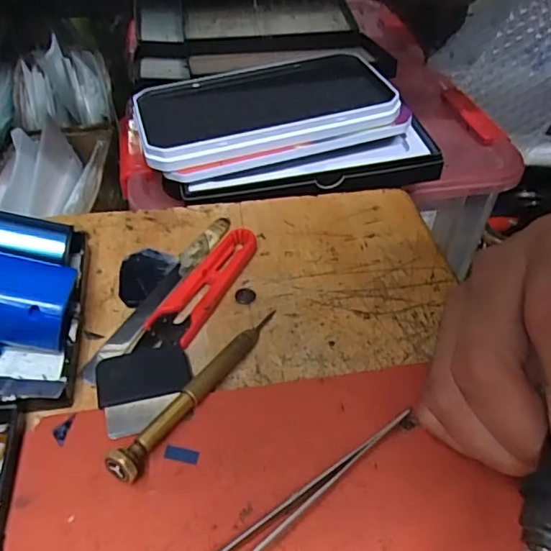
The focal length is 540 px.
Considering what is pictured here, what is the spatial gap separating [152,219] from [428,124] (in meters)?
0.277

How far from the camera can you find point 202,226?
1.070 feet

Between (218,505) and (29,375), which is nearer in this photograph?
(218,505)

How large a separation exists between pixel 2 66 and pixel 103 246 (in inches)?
18.61

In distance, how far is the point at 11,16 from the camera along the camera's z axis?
62.2 cm

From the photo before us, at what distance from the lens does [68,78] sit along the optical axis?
0.566 metres

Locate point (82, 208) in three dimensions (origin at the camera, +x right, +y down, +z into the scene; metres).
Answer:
(-0.164, -0.057, 0.460)

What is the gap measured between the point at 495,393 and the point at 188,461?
0.119 m

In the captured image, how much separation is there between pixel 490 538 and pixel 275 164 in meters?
0.246

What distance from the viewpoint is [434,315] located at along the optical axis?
0.920 feet

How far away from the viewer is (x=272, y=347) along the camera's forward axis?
264mm

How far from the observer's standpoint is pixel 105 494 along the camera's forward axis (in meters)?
0.205

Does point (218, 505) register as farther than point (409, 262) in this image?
No

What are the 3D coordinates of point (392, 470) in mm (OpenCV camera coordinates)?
(46, 77, 215)

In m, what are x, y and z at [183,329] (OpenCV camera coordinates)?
(-0.045, 0.026, 0.267)

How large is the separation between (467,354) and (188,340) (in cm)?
13.2

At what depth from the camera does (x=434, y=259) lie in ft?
1.019

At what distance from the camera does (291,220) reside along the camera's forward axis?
0.332m

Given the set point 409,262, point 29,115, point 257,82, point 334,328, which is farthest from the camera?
point 29,115

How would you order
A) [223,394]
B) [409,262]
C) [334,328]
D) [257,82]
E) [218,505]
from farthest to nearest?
[257,82] > [409,262] > [334,328] > [223,394] > [218,505]

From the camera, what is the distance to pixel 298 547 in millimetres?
194

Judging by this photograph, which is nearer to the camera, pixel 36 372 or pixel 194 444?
pixel 194 444

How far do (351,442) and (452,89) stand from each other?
0.395 metres
